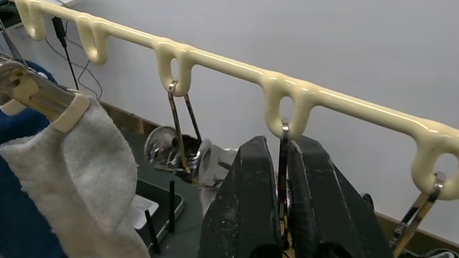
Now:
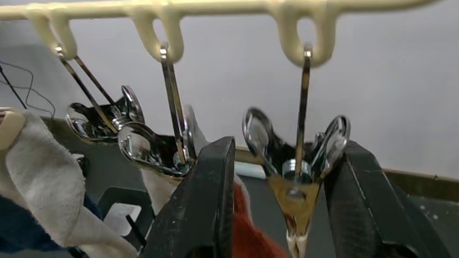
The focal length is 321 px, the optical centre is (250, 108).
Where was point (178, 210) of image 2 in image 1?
on the gripper
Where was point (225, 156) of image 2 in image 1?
on the gripper
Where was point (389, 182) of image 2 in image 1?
on the gripper
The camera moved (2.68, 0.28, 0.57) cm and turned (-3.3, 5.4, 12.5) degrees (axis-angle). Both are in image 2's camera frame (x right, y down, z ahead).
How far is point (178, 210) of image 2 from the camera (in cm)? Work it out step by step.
In image 1: it moves with the camera, so can't triangulate
Depth ≈ 6.8 cm
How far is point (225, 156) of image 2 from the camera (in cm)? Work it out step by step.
In image 1: it moves with the camera, so can't triangulate
Depth ≈ 8.2 cm
